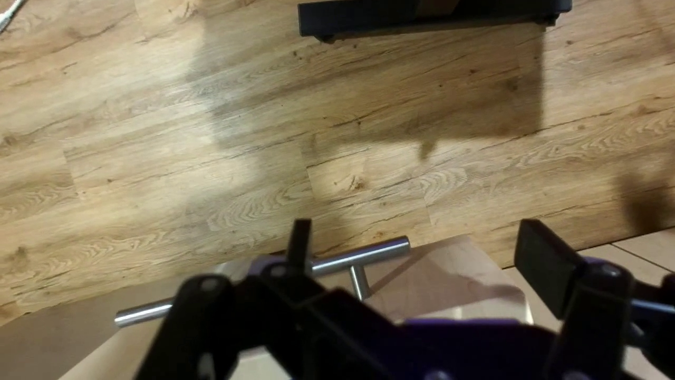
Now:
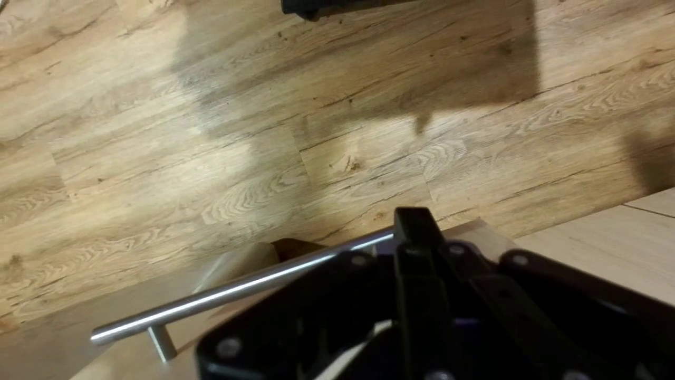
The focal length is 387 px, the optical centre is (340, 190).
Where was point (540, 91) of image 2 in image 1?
[542, 127]
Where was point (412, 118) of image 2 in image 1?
[417, 144]
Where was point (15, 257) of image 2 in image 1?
[20, 249]
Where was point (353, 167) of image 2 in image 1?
[357, 186]
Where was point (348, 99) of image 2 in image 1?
[357, 121]
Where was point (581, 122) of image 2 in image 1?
[578, 160]
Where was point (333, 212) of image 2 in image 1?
[334, 228]
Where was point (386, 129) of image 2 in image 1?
[392, 153]
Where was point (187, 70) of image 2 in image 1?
[202, 81]
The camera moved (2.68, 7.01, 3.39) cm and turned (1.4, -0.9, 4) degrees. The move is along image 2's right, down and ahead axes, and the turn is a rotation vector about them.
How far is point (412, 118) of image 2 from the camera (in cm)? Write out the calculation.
Match in image 1: (417, 144)
Lens distortion: small
Corrected for the turn = (417, 144) rotated by (-1.4, 0.9, -4) degrees = (420, 148)
Shift in y = 148 - 118 = 30 px
Pixels from centre = 148 - 190 = -42 px
Depth = (focal length * move down - pixels from centre * move ahead) / shift = (387 * 7.01 - (-42) * 3.39) / 30 = (2712.87 - (-142.38)) / 30 = 2855.25 / 30 = 95.2 cm
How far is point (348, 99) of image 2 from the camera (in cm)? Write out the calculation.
Match in image 1: (357, 121)
Lens distortion: small
Corrected for the turn = (357, 121) rotated by (-1.4, 0.9, -4) degrees = (358, 129)
Shift in y = 129 - 99 = 30 px
Pixels from centre = 129 - 190 = -61 px
Depth = (focal length * move down - pixels from centre * move ahead) / shift = (387 * 7.01 - (-61) * 3.39) / 30 = (2712.87 - (-206.79)) / 30 = 2919.66 / 30 = 97.3 cm
